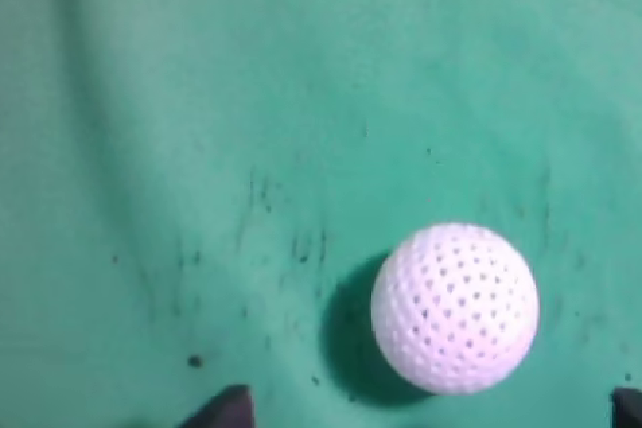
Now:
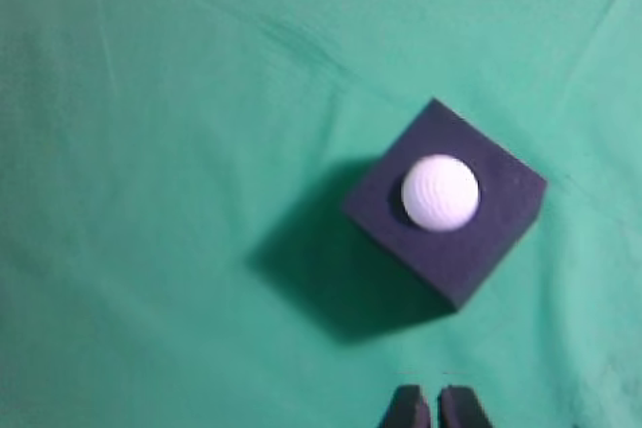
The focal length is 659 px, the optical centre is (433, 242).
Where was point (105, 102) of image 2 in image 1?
out of view
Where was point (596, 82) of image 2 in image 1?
out of view
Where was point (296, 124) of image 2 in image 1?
out of view
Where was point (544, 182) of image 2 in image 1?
out of view
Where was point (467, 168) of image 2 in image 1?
out of view
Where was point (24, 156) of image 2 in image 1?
out of view
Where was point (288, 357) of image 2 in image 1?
out of view
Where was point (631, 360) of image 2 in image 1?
[305, 184]
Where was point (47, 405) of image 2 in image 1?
out of view
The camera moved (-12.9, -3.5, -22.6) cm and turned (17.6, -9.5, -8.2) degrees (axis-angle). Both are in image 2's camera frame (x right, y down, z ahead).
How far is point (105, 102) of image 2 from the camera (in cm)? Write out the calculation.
In image 1: out of view, so can't triangulate
Estimated depth: about 48.7 cm
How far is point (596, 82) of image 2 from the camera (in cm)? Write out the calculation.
In image 1: out of view, so can't triangulate
Estimated depth: about 44.9 cm
